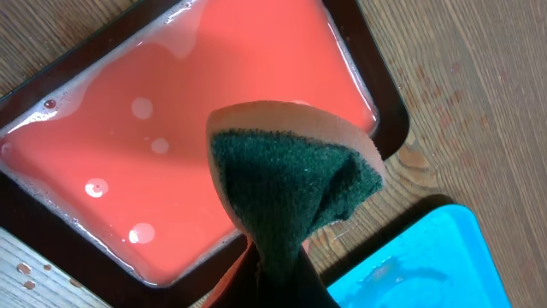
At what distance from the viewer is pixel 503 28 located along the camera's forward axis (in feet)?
0.88

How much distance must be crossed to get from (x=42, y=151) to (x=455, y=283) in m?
0.46

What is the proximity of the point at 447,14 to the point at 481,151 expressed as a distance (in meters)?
0.15

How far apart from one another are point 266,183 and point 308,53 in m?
0.17

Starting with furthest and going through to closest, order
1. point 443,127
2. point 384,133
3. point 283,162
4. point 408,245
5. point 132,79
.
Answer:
point 408,245, point 443,127, point 384,133, point 132,79, point 283,162

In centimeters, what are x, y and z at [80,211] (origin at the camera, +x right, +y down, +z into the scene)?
(-14.9, 4.4, 21.2)

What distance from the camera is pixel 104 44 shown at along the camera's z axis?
0.576 feet

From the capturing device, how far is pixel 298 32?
214mm

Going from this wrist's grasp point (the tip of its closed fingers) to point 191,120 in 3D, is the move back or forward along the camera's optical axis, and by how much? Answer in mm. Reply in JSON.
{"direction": "forward", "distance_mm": 119}

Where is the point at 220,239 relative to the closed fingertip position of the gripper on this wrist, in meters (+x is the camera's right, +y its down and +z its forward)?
(-0.048, 0.043, 0.153)

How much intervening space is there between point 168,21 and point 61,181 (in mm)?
140

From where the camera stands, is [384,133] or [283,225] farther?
[384,133]

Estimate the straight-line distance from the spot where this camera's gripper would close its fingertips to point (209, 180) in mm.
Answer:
146

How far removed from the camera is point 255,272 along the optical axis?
72 millimetres

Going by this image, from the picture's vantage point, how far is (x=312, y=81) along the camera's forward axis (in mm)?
228

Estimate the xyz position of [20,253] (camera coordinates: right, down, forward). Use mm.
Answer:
(-202, 78, 218)

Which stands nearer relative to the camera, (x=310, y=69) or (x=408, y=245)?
(x=310, y=69)

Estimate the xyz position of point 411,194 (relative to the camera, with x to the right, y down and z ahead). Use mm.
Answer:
(147, 43, 297)

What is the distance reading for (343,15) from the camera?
0.670 feet

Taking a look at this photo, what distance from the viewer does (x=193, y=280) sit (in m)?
0.24

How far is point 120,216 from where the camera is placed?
221mm

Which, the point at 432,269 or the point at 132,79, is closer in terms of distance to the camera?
the point at 132,79

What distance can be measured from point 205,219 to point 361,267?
0.18 meters

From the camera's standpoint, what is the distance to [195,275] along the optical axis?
0.24 meters

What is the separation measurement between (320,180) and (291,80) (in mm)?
158

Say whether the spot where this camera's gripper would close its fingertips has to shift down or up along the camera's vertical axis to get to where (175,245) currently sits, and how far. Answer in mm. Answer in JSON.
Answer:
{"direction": "down", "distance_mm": 45}

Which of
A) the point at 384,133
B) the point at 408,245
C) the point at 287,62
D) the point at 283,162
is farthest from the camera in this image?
the point at 408,245
